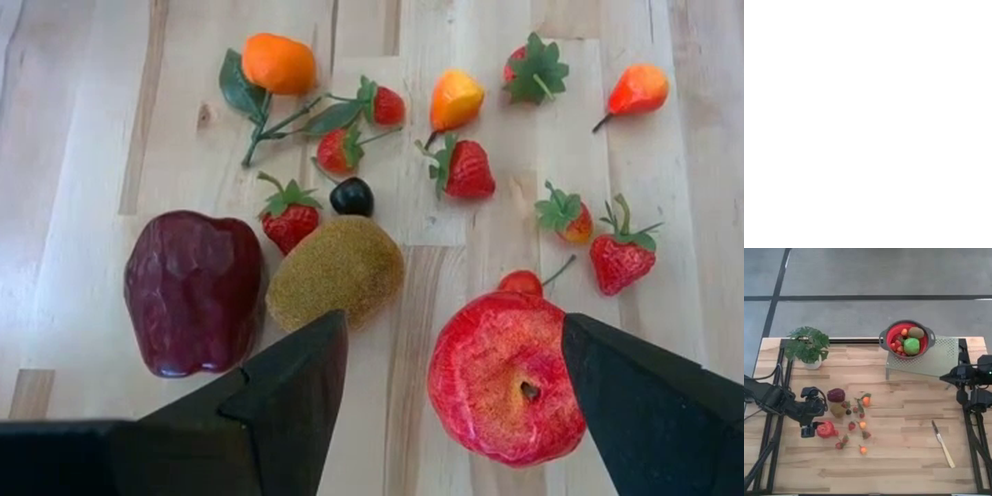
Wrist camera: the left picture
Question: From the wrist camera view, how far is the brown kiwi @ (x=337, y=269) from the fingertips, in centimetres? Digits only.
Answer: 11.4

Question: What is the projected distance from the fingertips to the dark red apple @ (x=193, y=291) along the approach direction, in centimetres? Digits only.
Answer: 9.2

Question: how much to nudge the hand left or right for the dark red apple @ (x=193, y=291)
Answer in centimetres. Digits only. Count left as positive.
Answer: 11.4

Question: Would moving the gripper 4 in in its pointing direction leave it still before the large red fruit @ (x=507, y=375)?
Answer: nope

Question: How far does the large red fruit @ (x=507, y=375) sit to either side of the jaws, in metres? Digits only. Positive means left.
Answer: -0.028

